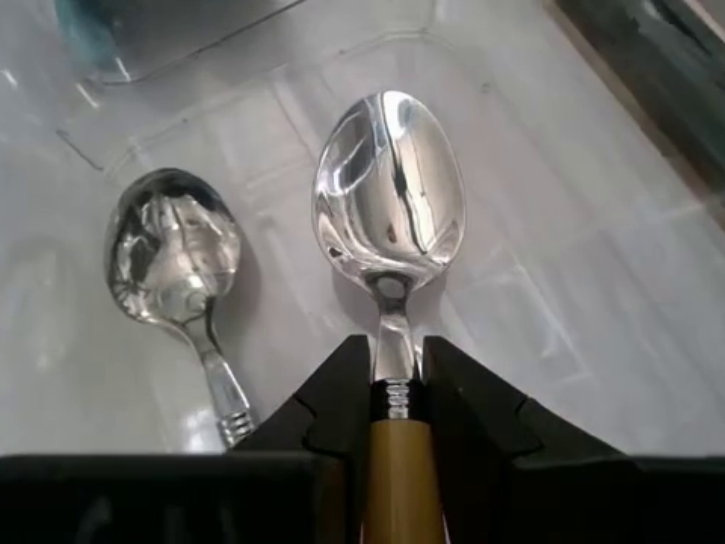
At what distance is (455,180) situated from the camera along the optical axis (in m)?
0.143

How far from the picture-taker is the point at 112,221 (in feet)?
0.517

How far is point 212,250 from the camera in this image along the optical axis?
0.150 metres

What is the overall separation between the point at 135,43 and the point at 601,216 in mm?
184

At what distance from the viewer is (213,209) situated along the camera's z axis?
15.5 centimetres

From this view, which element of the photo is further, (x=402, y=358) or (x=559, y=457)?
(x=402, y=358)

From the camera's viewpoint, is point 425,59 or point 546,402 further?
point 425,59

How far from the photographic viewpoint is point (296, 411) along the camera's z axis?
0.069 m

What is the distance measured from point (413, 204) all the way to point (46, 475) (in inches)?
4.44

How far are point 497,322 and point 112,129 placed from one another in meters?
0.153

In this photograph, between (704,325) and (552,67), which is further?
(552,67)

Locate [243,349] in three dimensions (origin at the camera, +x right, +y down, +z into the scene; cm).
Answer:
(-3.7, 2.4, 14.9)

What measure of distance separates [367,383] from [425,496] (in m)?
0.022

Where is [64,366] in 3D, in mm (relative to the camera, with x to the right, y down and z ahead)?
(-93, 30, 148)

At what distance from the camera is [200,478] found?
0.033 metres

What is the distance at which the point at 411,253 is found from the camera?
128 mm

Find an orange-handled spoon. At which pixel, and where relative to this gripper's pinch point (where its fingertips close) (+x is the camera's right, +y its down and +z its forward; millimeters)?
(388, 227), offset (0, -31, 23)

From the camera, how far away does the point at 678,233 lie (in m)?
0.152
